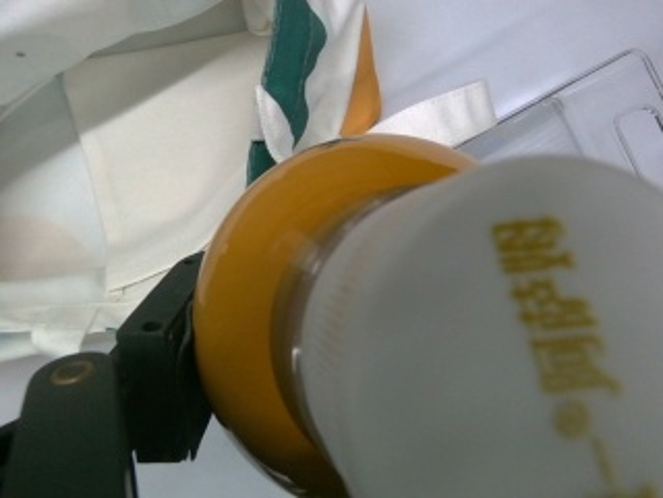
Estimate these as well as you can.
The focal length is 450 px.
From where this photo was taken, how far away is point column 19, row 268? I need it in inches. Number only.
10.7
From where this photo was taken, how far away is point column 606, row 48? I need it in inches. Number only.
13.8
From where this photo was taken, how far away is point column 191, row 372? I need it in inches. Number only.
3.6
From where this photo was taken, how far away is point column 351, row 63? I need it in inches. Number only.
9.9
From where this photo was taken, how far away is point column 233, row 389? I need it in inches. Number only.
3.2
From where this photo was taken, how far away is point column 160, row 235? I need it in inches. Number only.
11.0
